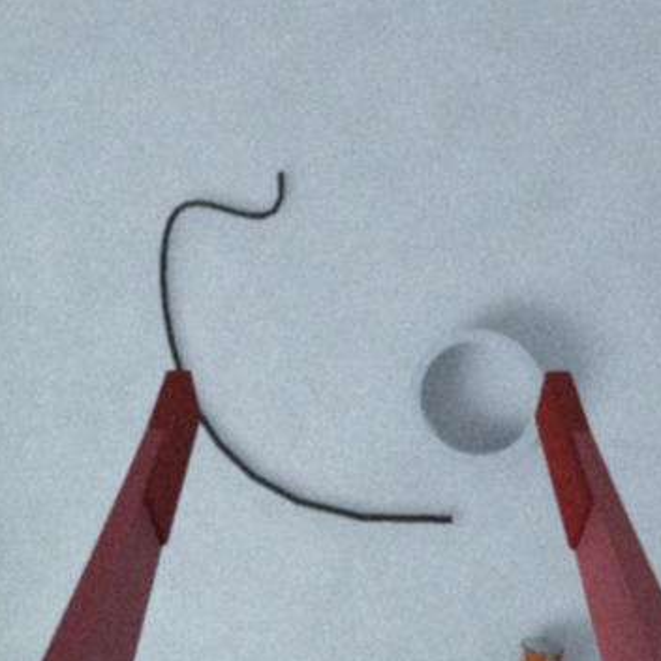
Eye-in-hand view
The surface at column 628, row 98 to the surface at column 485, row 134, how far?
Options: 17.8 cm | 5.8 cm | 10.2 cm
Answer: 10.2 cm
Does the surface at column 466, row 76 fall at a range of less than 26 cm from the camera?
Options: No | Yes
Answer: No
Find out if the surface at column 628, row 98 is farther than 20 cm from the camera
Options: Yes | No
Answer: Yes
